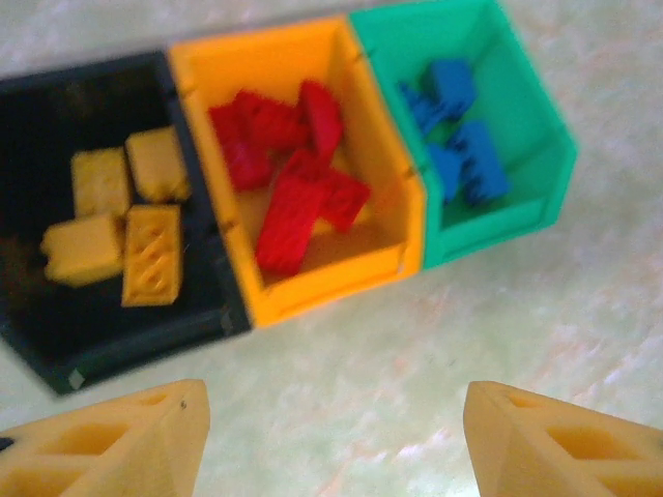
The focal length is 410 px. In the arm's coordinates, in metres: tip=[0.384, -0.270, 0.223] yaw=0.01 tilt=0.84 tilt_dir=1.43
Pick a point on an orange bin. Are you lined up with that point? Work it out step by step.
Orange bin: at (311, 295)
Going straight down, the gripper lands at: (288, 377)
Offset right in the picture ≈ 0.011 m
Offset up in the picture ≈ 0.051 m
Picture right, in the arm's axes = (cos(yaw), sin(yaw)) = (cos(0.01), sin(0.01)) = (1.000, 0.010)
Picture up, in the arm's axes = (-sin(yaw), cos(yaw)) = (-0.010, 1.000)
Move = offset right * picture right + offset up * picture up = 0.011 * (1.000, 0.010) + 0.051 * (-0.010, 1.000) = (0.010, 0.051) m
New position = tip + move = (0.384, -0.270) + (0.010, 0.051) = (0.394, -0.219) m
Length of the move = sqrt(0.010^2 + 0.051^2) = 0.052 m
Lined up (within 0.02 m)? 0.052 >= 0.02, so no
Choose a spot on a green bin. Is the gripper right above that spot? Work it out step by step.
Green bin: at (497, 223)
Going straight down, the gripper lands at: (288, 377)
Offset right in the picture ≈ 0.144 m
Offset up in the picture ≈ 0.109 m
Picture right, in the arm's axes = (cos(yaw), sin(yaw)) = (cos(0.01), sin(0.01)) = (1.000, 0.010)
Picture up, in the arm's axes = (-sin(yaw), cos(yaw)) = (-0.010, 1.000)
Move = offset right * picture right + offset up * picture up = 0.144 * (1.000, 0.010) + 0.109 * (-0.010, 1.000) = (0.143, 0.110) m
New position = tip + move = (0.384, -0.270) + (0.143, 0.110) = (0.527, -0.160) m
Length of the move = sqrt(0.143^2 + 0.110^2) = 0.180 m
Lined up (within 0.02 m)? 0.180 >= 0.02, so no
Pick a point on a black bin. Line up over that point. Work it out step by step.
Black bin: at (104, 331)
Going straight down, the gripper lands at: (288, 377)
Offset right in the picture ≈ -0.125 m
Offset up in the picture ≈ 0.026 m
Picture right, in the arm's axes = (cos(yaw), sin(yaw)) = (cos(0.01), sin(0.01)) = (1.000, 0.010)
Picture up, in the arm's axes = (-sin(yaw), cos(yaw)) = (-0.010, 1.000)
Move = offset right * picture right + offset up * picture up = -0.125 * (1.000, 0.010) + 0.026 * (-0.010, 1.000) = (-0.125, 0.025) m
New position = tip + move = (0.384, -0.270) + (-0.125, 0.025) = (0.259, -0.245) m
Length of the move = sqrt((-0.125)^2 + 0.025^2) = 0.127 m
Lined up already (within 0.02 m)? 0.127 >= 0.02, so no
